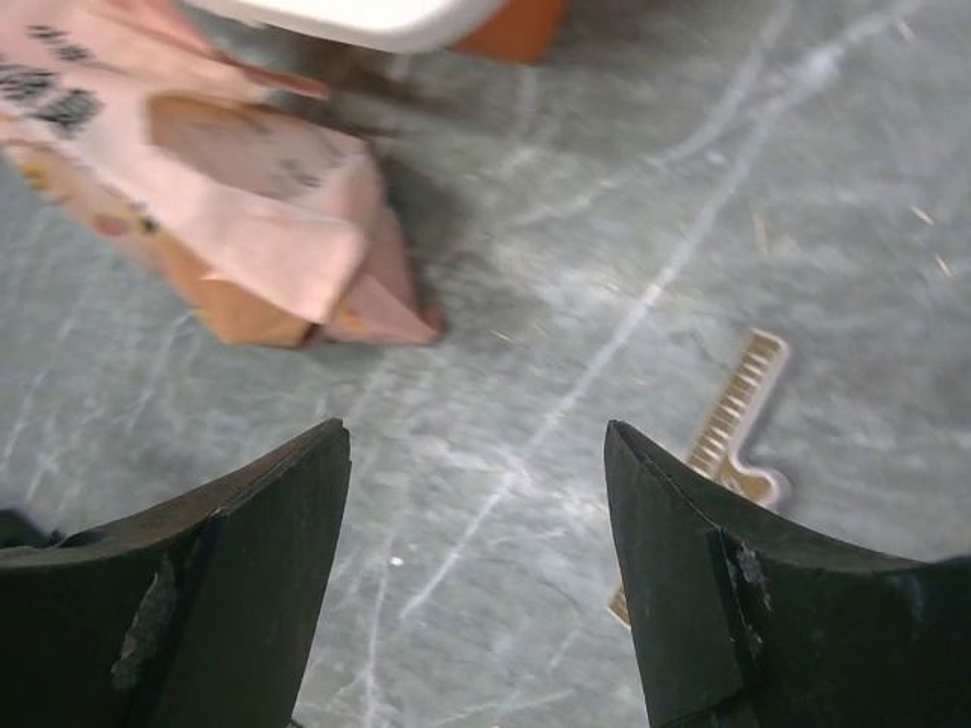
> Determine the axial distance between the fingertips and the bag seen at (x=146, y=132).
5.8 inches
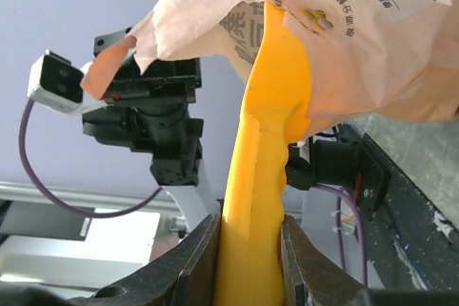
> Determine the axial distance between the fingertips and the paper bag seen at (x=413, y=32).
4.4 inches
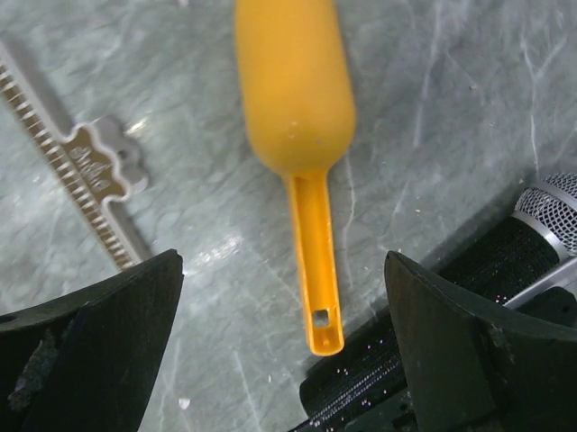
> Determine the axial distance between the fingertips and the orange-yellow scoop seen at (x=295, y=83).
3.0 inches
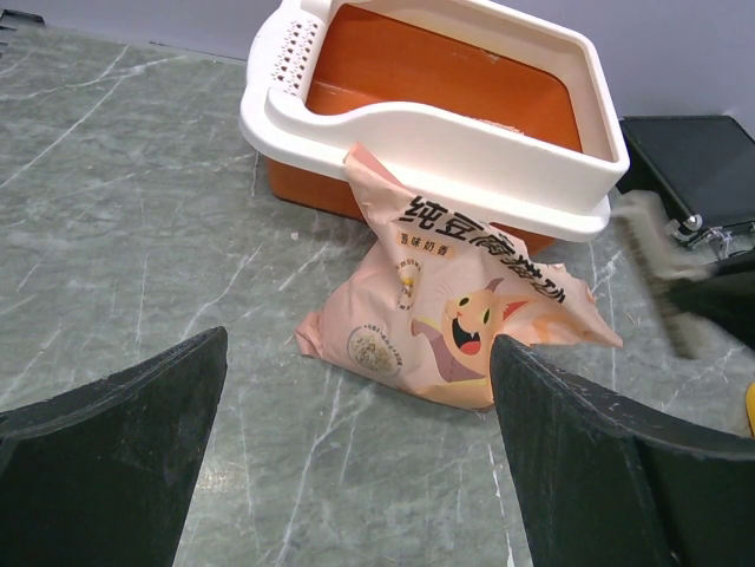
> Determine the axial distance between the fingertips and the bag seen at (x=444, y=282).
5.8 inches
